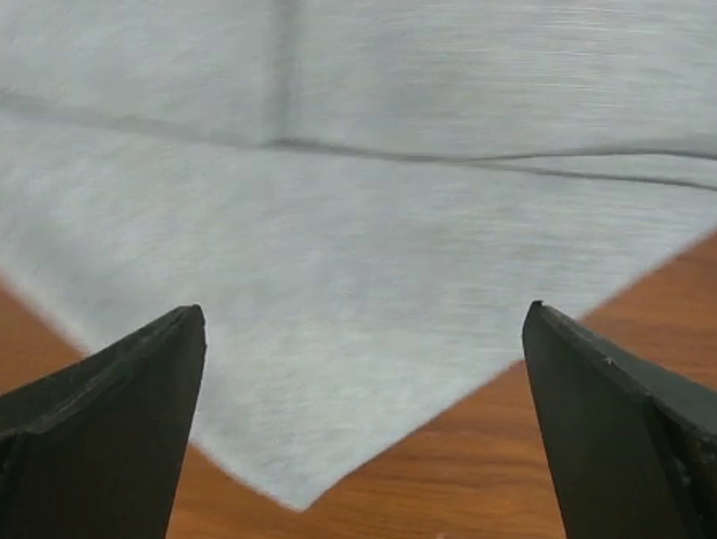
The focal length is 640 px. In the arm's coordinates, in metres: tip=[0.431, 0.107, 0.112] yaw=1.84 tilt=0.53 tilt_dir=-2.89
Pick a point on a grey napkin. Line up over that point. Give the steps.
Grey napkin: pixel (357, 102)
Going straight down, the gripper lands at: (362, 205)
Offset right in the image ≈ -0.001 m
Offset up in the image ≈ 0.039 m
Image right, in the arm's axes = (cos(yaw), sin(yaw)) = (cos(1.84), sin(1.84)) = (-0.266, 0.964)
Image up, in the arm's axes = (-sin(yaw), cos(yaw)) = (-0.964, -0.266)
Move = offset right × image right + offset up × image up = -0.001 × (-0.266, 0.964) + 0.039 × (-0.964, -0.266) = (-0.037, -0.011) m
New position = tip + move = (0.431, 0.107) + (-0.037, -0.011) = (0.394, 0.096) m
Distance to move = √((-0.037)² + (-0.011)²) = 0.039 m
Lined up already (within 0.02 m)? 0.039 ≥ 0.02, so no
